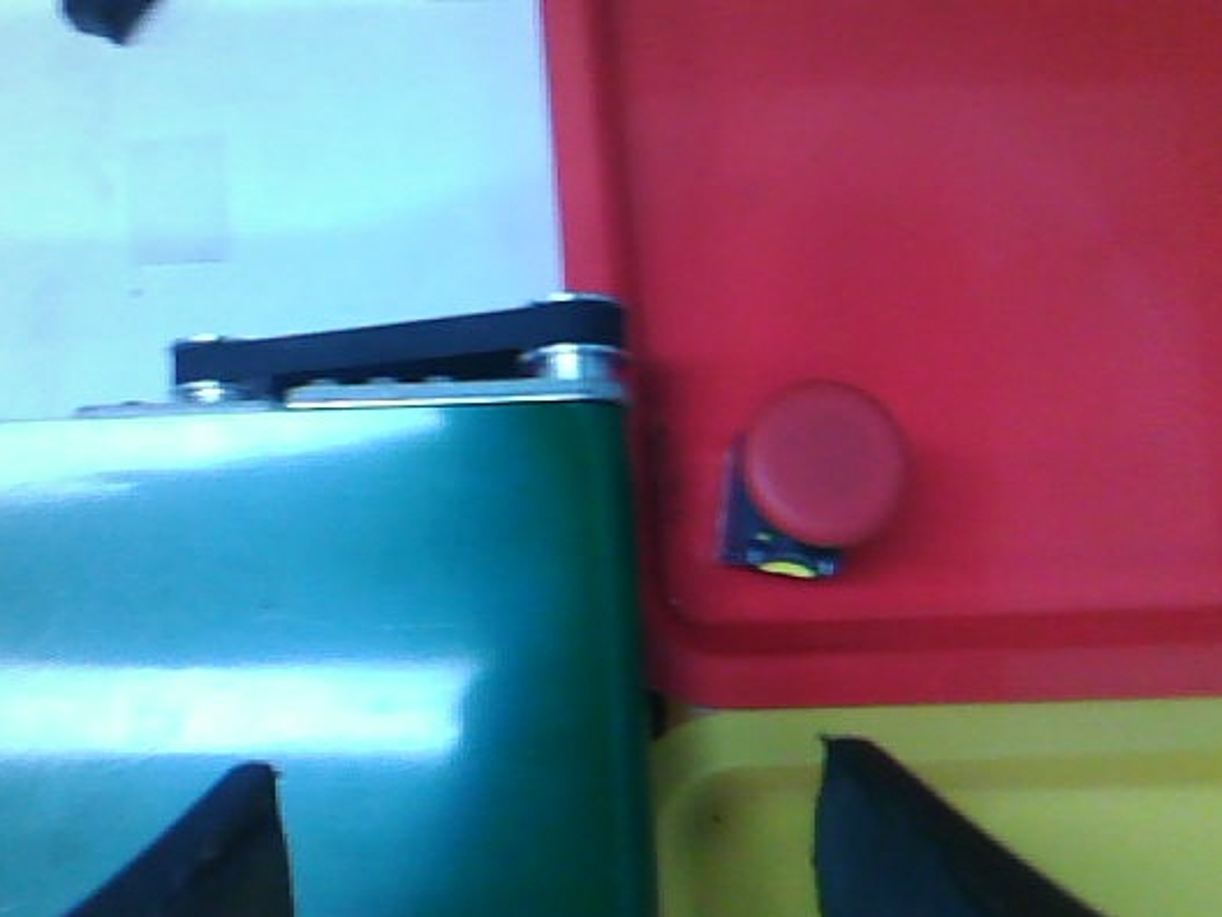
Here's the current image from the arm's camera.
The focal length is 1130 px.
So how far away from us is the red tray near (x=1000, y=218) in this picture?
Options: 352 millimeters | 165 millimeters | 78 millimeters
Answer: 352 millimeters
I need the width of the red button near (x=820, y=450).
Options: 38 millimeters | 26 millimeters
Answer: 38 millimeters
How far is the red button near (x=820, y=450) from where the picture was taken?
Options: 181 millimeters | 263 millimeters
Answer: 263 millimeters
